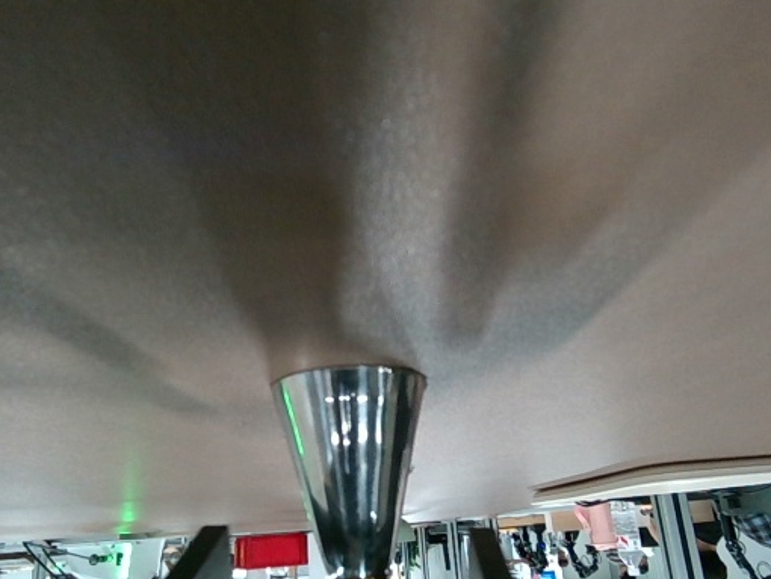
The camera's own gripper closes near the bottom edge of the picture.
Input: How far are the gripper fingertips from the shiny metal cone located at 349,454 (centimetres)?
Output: about 4.6cm
